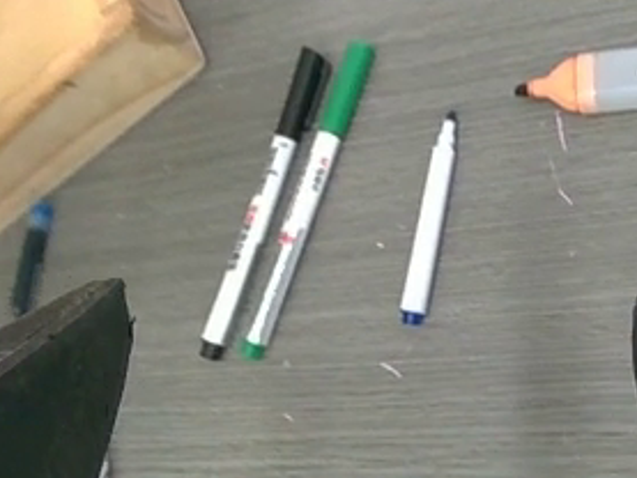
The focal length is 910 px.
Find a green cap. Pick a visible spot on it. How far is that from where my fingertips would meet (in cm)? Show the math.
Where the fingertips would meet: pixel (376, 305), depth ≈ 14.9 cm
Green cap: pixel (348, 83), depth ≈ 38.4 cm
Ahead = object depth − fingertip depth = 38.4 − 14.9 = 23.5 cm
Right of the fingertips ≈ -1.6 cm
Down from the fingertips ≈ -6.6 cm
Distance = √(ahead² + right² + down²) = √(23.5² + (-1.6)² + (-6.6)²) = 24.5 cm
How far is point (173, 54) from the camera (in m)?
0.41
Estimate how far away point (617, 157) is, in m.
0.34
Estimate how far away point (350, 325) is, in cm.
36.7
